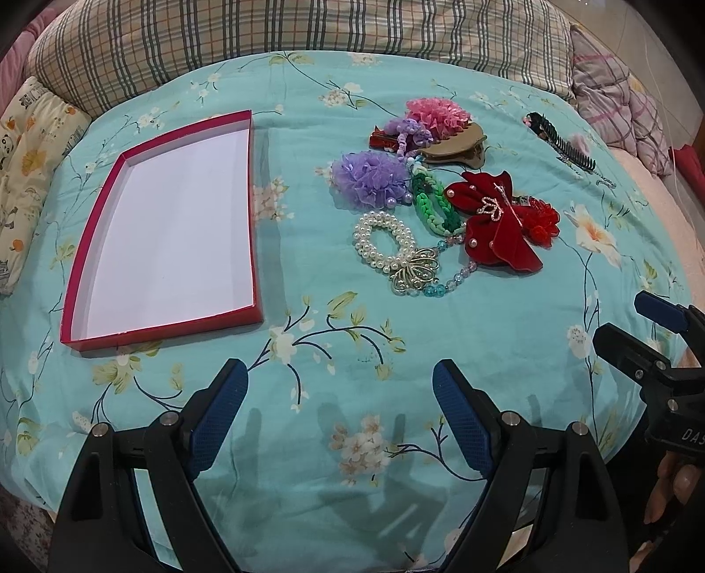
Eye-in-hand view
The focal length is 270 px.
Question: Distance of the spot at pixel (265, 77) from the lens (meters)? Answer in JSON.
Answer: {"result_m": 0.330}

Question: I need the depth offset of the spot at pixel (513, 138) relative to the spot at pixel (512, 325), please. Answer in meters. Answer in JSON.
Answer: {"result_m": 0.121}

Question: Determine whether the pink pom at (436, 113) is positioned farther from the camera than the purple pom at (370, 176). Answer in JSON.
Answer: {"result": true}

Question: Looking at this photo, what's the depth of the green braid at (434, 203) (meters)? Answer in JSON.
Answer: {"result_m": 0.251}

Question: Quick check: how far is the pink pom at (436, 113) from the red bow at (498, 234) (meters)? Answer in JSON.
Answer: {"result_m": 0.195}

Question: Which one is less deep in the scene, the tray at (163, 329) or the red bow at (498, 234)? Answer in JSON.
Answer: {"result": "tray"}

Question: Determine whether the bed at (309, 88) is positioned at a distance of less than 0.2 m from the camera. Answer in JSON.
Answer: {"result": false}

